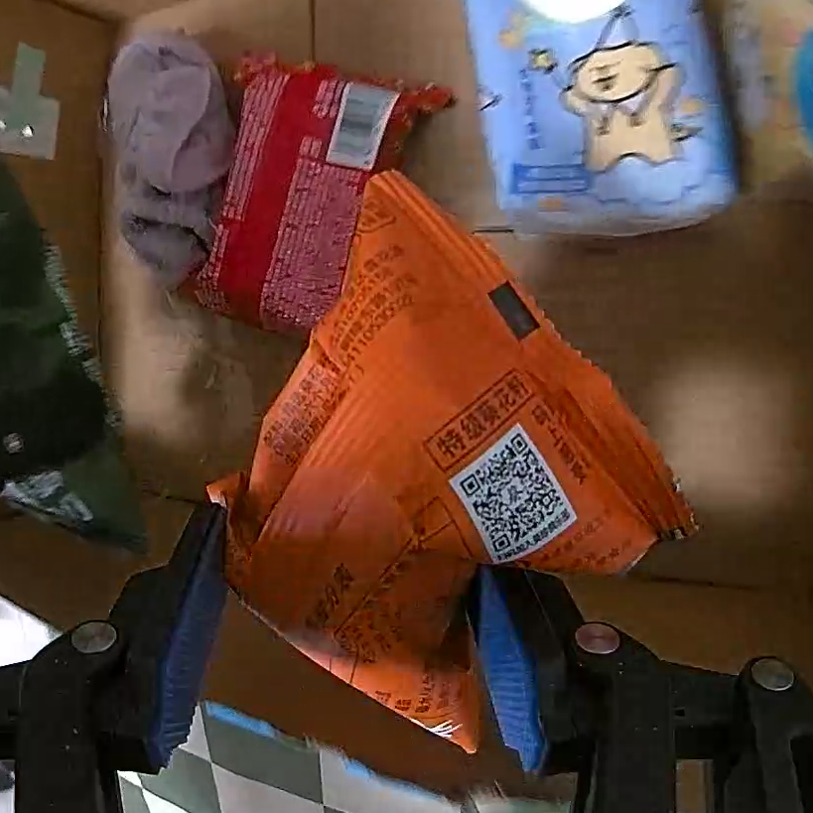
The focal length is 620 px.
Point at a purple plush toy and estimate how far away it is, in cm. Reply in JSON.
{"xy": [172, 156], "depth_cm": 19.8}
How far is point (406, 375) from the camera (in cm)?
9.0
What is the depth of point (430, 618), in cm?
9.4
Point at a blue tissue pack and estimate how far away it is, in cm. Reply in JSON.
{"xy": [599, 85], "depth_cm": 15.4}
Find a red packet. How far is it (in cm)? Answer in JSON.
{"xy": [296, 194], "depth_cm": 20.2}
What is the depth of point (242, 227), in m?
0.207
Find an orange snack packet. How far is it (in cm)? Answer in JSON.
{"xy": [425, 464], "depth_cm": 8.8}
